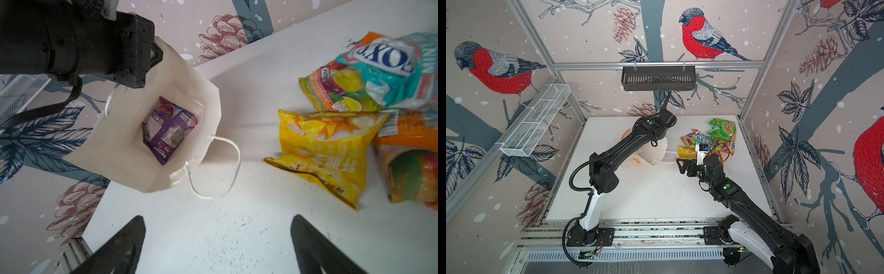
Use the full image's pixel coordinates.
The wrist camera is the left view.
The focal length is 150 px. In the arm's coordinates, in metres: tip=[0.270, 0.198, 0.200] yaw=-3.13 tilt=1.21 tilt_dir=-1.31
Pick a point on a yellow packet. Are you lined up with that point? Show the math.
Yellow packet: at (324, 146)
Spot straight below the gripper: (290, 244)
Error right in the picture ≈ 0.084 m
Error up in the picture ≈ 0.096 m
Picture right, in the arm's axes = (cos(yaw), sin(yaw)) = (cos(-3.13), sin(-3.13)) = (-1.000, -0.012)
Picture up, in the arm's axes = (-sin(yaw), cos(yaw)) = (0.012, -1.000)
Move = error right × picture right + error up × picture up = 0.084 × (-1.000, -0.012) + 0.096 × (0.012, -1.000) = (-0.083, -0.097) m
Target = tip + move = (0.270, 0.198) + (-0.083, -0.097) = (0.187, 0.101) m
Distance to move = √((-0.083)² + (-0.097)²) = 0.128 m
Lined up (within 0.02 m)? 0.128 ≥ 0.02, so no
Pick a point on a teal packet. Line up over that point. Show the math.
Teal packet: at (388, 71)
Spot straight below the gripper: (290, 244)
Error right in the picture ≈ 0.175 m
Error up in the picture ≈ 0.147 m
Picture right, in the arm's axes = (cos(yaw), sin(yaw)) = (cos(-3.13), sin(-3.13)) = (-1.000, -0.012)
Picture up, in the arm's axes = (-sin(yaw), cos(yaw)) = (0.012, -1.000)
Move = error right × picture right + error up × picture up = 0.175 × (-1.000, -0.012) + 0.147 × (0.012, -1.000) = (-0.173, -0.149) m
Target = tip + move = (0.270, 0.198) + (-0.173, -0.149) = (0.097, 0.049) m
Distance to move = √((-0.173)² + (-0.149)²) = 0.228 m
Lined up before the move (within 0.02 m)? 0.228 ≥ 0.02, so no
